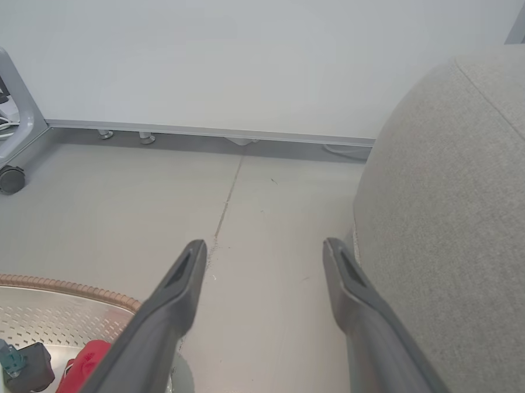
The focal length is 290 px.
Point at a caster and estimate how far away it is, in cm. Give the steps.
Position in the image: (6, 179)
Opposite edges: (1, 169), (17, 192)
Span in the image = √((17 − 1)² + (192 − 169)²) = 28 px
True span ≈ 5.5 cm
Distance from the camera = focal length × true span ÷ span in the image = 290 × 5.5 ÷ 28 = 57.0 cm
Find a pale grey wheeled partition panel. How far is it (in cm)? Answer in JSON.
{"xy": [237, 59], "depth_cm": 53.3}
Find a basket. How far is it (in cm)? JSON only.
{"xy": [21, 280], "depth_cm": 29.1}
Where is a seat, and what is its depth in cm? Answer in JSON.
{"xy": [501, 194], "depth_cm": 15.1}
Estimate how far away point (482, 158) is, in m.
0.17
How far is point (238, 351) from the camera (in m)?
0.38
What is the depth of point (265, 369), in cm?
36.7
